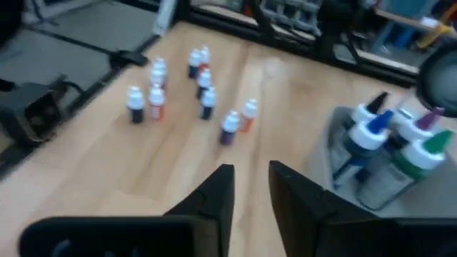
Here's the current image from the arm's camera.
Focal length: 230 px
Question: To line up with the blue-tipped bottle seen at column 353, row 150, should the gripper slide right or left?
[A] right
[B] left
Answer: [A] right

Question: From the camera's view, to reach the blue-tipped bottle seen at column 353, row 150, which way must the white cap seen at column 230, row 123 travel horizontally?
[A] left
[B] right
Answer: [B] right

